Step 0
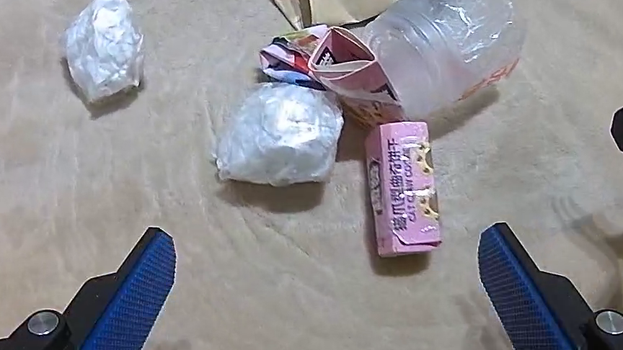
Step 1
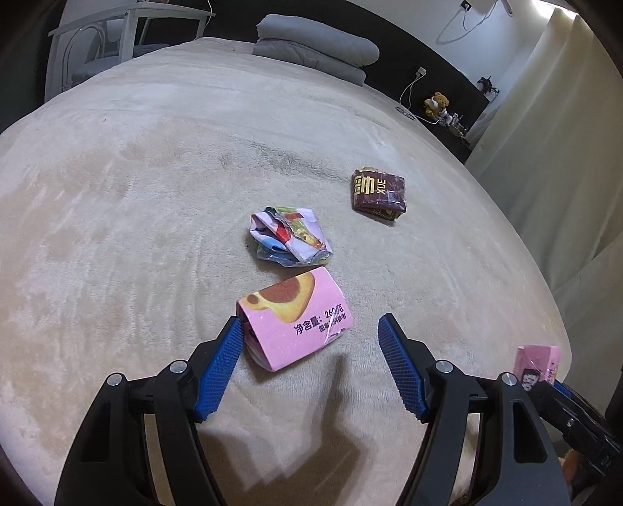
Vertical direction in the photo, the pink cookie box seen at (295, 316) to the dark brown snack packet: up.
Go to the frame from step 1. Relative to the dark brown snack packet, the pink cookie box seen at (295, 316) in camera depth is closer.
